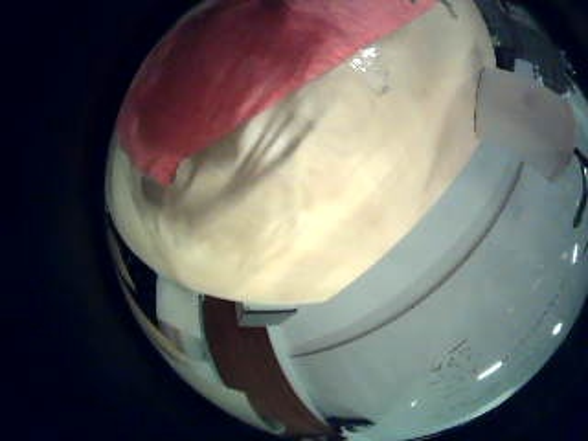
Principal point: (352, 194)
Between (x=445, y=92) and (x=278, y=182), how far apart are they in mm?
210

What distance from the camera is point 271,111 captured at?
70 mm

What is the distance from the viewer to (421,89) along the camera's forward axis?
0.11 meters

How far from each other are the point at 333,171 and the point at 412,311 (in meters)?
0.76

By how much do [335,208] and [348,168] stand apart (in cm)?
4.5

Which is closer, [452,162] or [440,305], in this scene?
[452,162]

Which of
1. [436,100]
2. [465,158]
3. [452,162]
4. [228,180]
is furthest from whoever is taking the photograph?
[465,158]

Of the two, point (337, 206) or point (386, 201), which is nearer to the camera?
point (337, 206)

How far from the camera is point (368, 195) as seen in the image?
15.6 cm

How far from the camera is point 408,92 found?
0.11 m

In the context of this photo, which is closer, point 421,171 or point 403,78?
point 403,78

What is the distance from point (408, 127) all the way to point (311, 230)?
0.493 ft

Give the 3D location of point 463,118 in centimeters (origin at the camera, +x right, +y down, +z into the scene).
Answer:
(18.5, -12.6, 17.0)

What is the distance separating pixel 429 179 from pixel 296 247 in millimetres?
215

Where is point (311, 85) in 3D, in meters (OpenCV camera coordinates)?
(-0.027, -0.071, 0.073)

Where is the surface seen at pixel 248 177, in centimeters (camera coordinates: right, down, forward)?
(-7.5, -1.2, 8.5)

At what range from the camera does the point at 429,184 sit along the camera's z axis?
21.5 centimetres

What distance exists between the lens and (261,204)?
101 millimetres

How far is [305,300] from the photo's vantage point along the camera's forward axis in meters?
0.25

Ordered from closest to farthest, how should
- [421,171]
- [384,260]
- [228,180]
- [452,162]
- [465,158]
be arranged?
[228,180] → [421,171] → [452,162] → [465,158] → [384,260]

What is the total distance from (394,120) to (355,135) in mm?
43

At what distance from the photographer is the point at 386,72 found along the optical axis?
0.286 feet

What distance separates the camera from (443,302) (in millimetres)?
446
